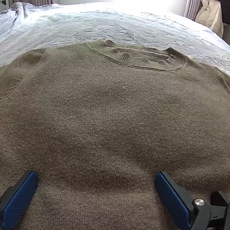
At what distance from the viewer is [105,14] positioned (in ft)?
1.597

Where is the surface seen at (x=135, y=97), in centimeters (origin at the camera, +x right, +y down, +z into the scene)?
(2.0, -1.7, 13.9)

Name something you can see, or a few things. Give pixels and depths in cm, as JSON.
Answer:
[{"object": "brown knit sweater", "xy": [94, 112], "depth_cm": 12.3}, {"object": "pale lilac quilted cover", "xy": [117, 26], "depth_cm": 32.9}]

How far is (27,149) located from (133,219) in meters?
0.095

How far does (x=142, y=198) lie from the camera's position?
0.277 feet

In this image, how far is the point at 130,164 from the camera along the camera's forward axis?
3.88 inches

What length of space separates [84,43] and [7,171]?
210 mm

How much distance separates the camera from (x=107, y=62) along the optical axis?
180mm

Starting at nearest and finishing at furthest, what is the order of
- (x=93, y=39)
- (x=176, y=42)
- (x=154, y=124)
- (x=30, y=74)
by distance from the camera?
(x=154, y=124), (x=30, y=74), (x=93, y=39), (x=176, y=42)

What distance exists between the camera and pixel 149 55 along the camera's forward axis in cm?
21.3

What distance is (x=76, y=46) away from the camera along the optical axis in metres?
0.199

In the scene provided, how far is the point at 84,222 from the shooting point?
0.069 m

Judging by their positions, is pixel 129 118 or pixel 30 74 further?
pixel 30 74

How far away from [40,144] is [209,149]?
0.489 feet

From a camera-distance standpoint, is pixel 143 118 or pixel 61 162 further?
pixel 143 118

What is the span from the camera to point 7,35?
0.348 meters

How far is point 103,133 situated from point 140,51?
169 mm

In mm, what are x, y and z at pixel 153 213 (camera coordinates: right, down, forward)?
(29, 66, 77)
